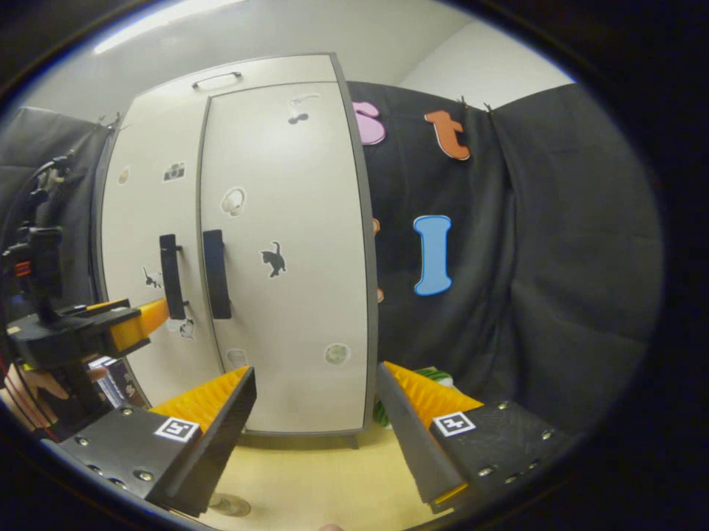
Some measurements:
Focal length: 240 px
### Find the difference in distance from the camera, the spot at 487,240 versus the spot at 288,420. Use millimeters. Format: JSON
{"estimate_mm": 412}

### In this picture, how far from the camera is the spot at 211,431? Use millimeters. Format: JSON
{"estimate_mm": 59}

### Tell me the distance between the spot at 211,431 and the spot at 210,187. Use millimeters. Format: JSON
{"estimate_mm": 349}

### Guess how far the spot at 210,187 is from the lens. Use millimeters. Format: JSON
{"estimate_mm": 288}

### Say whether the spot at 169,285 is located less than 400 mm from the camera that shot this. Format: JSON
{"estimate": true}

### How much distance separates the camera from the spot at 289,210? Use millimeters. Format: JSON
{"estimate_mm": 312}

